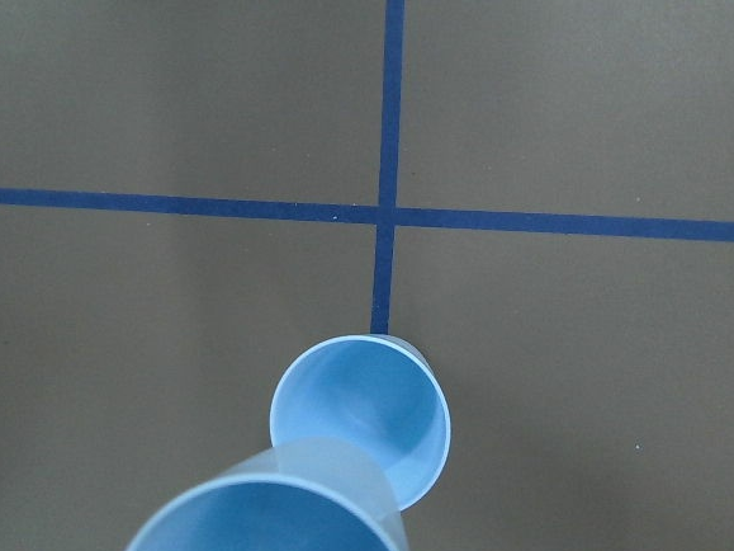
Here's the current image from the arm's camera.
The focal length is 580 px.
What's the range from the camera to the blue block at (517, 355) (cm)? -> no blue block in this image
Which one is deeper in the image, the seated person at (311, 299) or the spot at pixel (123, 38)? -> not in this picture
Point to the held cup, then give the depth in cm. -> (273, 532), 20.7 cm
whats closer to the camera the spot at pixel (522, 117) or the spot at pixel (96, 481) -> the spot at pixel (522, 117)
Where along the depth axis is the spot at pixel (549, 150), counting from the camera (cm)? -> 30.6 cm
